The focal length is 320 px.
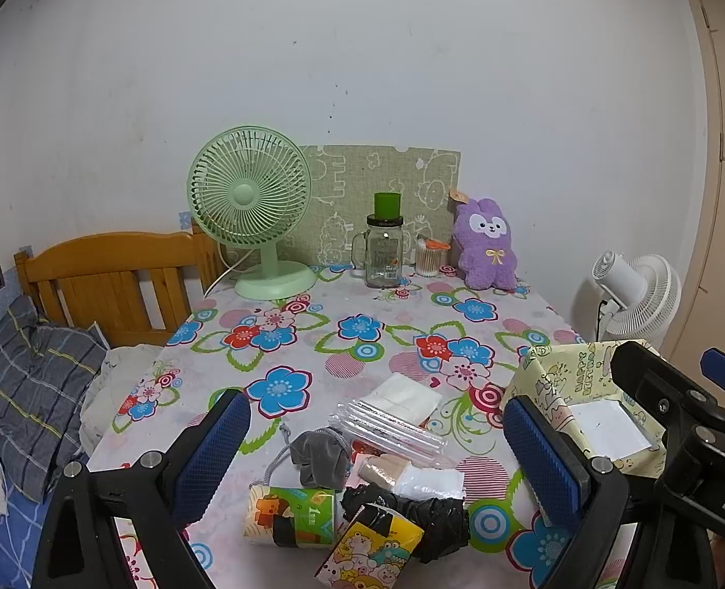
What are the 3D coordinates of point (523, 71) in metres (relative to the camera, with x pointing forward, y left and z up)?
(0.568, -0.385, 0.552)

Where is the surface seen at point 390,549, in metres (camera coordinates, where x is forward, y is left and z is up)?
(0.163, -0.017, -0.169)

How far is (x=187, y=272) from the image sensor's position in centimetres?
74.9

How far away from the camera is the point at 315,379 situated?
395mm

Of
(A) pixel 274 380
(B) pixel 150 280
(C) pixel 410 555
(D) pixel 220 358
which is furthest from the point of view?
(B) pixel 150 280

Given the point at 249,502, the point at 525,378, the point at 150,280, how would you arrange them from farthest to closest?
the point at 150,280, the point at 525,378, the point at 249,502

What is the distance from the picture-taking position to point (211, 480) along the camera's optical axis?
0.247ft

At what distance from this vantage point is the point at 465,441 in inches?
11.77

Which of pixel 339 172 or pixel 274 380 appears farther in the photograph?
pixel 339 172

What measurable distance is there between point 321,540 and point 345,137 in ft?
2.309

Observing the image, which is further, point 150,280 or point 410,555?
point 150,280

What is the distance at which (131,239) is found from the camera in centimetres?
67.3

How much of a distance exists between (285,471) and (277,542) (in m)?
0.087

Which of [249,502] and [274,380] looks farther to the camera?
[274,380]

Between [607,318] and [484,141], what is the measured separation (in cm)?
57.1

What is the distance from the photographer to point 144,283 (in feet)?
2.455

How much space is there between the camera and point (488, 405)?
34.4cm

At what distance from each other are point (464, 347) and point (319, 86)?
609 mm

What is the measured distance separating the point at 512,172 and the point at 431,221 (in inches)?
9.63

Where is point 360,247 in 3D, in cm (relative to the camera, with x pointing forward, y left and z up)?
(75.1, 0.5, 11.0)

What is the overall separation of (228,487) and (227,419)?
222mm

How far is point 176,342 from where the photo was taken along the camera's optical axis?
459 mm

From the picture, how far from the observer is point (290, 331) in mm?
498
